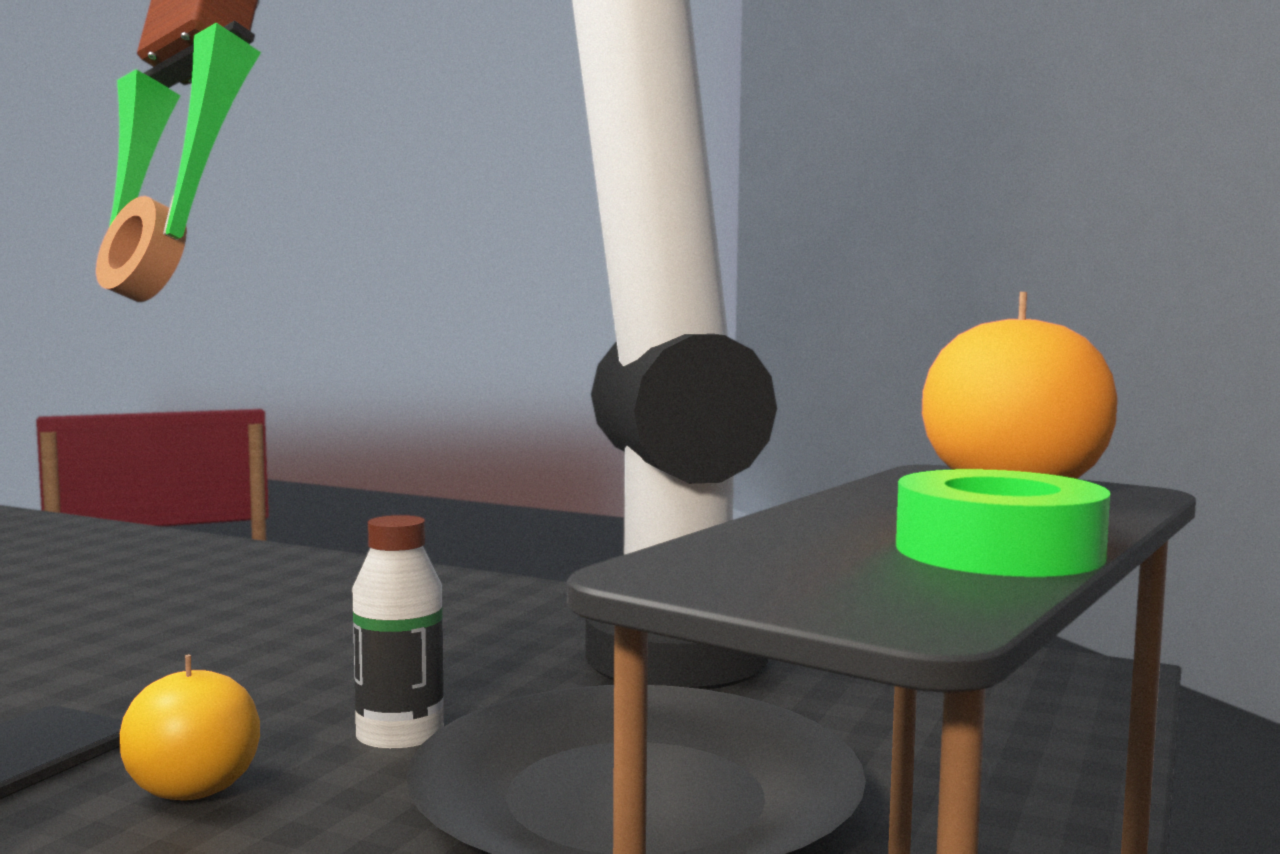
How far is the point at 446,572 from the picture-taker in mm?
1002

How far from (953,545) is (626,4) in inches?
18.32

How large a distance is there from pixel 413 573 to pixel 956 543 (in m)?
0.375

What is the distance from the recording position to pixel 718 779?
0.586 metres

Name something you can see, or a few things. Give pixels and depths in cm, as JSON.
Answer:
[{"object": "plate", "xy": [696, 775], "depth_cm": 59.0}]

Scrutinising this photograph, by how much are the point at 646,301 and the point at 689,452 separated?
9.5 centimetres

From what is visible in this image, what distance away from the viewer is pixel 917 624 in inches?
10.54

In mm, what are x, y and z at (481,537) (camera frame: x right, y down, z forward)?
(-684, 477, 5097)

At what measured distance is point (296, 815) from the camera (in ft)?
1.810

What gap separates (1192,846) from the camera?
7.792ft

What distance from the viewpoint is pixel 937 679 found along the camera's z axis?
9.68 inches

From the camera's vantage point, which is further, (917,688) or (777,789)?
(777,789)

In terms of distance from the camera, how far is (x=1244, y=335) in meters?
3.085

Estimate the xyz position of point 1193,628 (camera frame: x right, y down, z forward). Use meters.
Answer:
(1.534, 0.558, 3.274)

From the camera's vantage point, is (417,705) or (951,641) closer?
(951,641)

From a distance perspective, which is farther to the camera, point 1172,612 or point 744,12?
point 744,12

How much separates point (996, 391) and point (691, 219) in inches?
13.19

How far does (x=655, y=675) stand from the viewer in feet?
2.356
